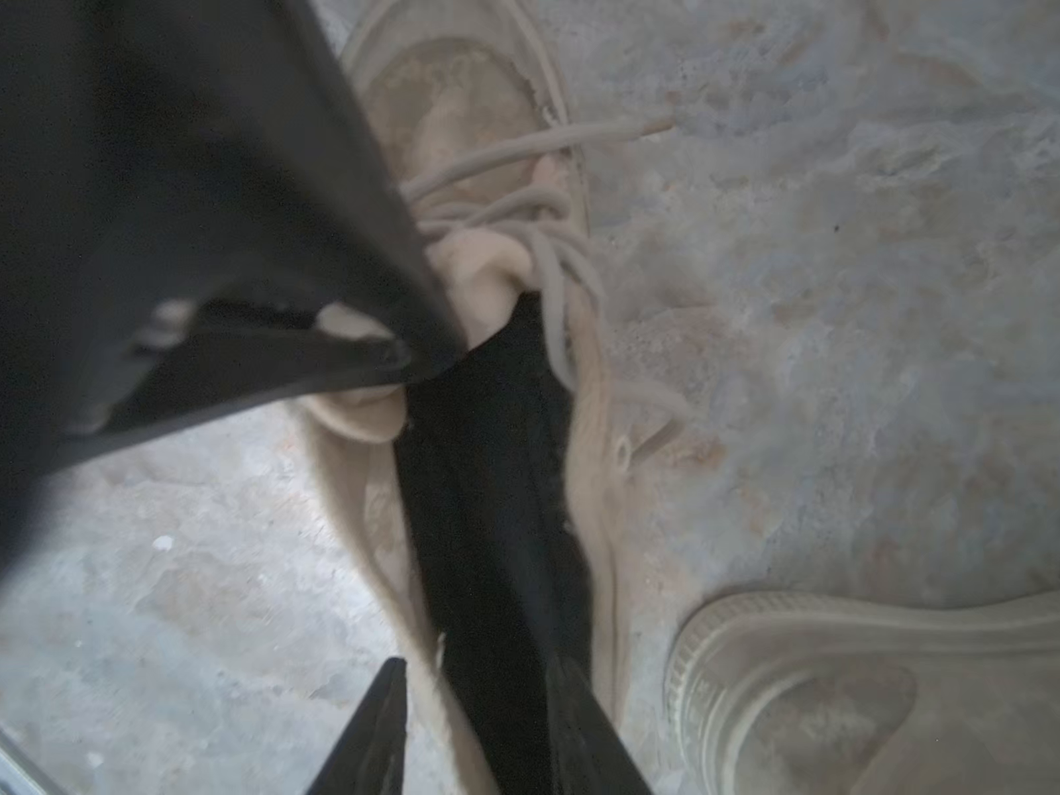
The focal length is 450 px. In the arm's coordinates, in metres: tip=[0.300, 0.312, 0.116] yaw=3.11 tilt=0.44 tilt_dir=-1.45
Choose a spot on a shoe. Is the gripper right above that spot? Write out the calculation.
Shoe: at (824, 697)
Spot straight below the gripper: (495, 539)
Offset right in the picture ≈ 0.102 m
Offset up in the picture ≈ -0.028 m
Picture right, in the arm's axes = (cos(yaw), sin(yaw)) = (cos(3.11), sin(3.11)) = (-1.000, 0.032)
Picture up, in the arm's axes = (-sin(yaw), cos(yaw)) = (-0.032, -1.000)
Move = offset right · picture right + offset up · picture up = 0.102 · (-1.000, 0.032) + (-0.028) · (-0.032, -1.000) = (-0.101, 0.031) m
New position = tip + move = (0.300, 0.312) + (-0.101, 0.031) = (0.199, 0.343) m
Distance to move = √((-0.101)² + 0.031²) = 0.106 m
Lined up (within 0.02 m)? 0.106 ≥ 0.02, so no
